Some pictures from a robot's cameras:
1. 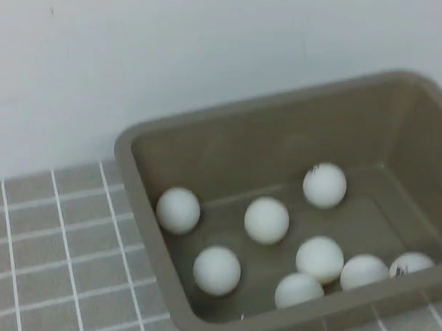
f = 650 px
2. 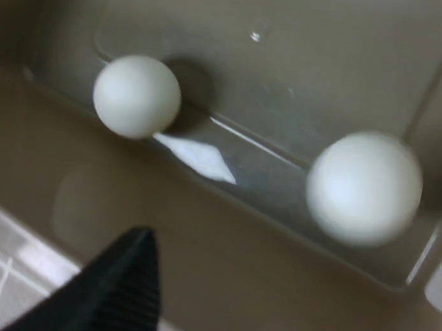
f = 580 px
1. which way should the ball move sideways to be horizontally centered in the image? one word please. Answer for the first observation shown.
left
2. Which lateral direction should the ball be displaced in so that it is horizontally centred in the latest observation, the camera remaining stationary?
right
